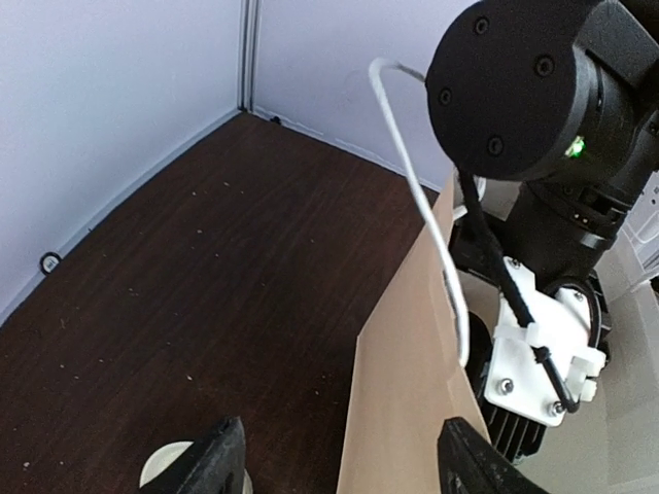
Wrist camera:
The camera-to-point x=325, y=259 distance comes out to 50.7 cm.
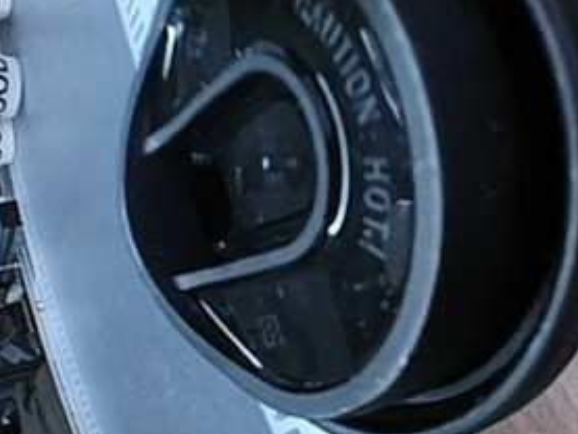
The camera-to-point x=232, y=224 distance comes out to 10.7 cm.
